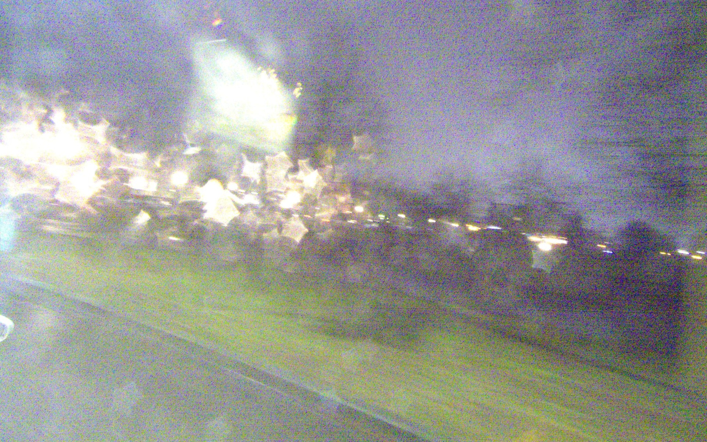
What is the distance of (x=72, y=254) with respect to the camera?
7.92 m

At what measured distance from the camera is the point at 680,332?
276 inches

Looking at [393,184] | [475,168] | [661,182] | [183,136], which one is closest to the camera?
[183,136]

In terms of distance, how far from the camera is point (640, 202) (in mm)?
11344

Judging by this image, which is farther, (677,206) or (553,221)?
(553,221)

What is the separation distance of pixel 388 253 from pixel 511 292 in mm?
6742

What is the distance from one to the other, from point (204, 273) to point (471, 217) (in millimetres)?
39019

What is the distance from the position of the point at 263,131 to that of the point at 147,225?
57.7 ft

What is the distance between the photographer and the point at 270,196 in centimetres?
601

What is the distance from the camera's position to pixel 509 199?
35045 mm

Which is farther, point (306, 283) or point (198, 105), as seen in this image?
point (306, 283)

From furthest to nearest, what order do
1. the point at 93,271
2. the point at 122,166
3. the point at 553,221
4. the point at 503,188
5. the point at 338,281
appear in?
1. the point at 503,188
2. the point at 553,221
3. the point at 122,166
4. the point at 338,281
5. the point at 93,271

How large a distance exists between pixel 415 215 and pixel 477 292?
4160cm

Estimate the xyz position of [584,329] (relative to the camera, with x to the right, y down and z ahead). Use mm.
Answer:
(4087, 1687, 6461)

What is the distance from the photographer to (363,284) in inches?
324

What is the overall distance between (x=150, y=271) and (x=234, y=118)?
3.92m

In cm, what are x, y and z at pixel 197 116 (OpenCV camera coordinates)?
(-198, -138, 456)

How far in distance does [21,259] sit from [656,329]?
11897 mm

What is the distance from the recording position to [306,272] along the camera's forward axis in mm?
8978

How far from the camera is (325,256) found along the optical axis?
41.6ft

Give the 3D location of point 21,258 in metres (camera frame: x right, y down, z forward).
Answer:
(-6.10, 0.49, 6.64)

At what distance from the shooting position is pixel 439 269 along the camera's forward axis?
40.1 ft

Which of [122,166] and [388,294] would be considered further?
[122,166]
